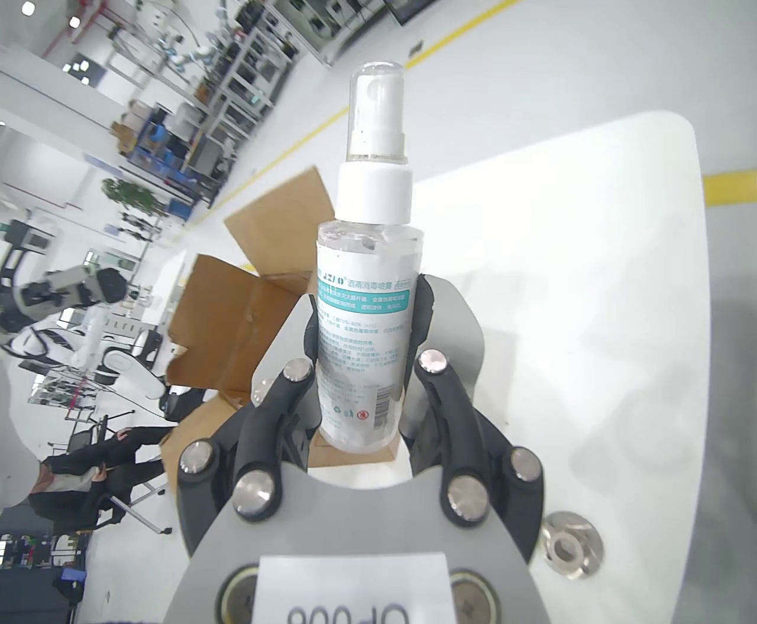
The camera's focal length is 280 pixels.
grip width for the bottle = 3.4 cm
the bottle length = 13.8 cm
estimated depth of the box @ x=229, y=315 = 52.2 cm
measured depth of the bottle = 8.5 cm
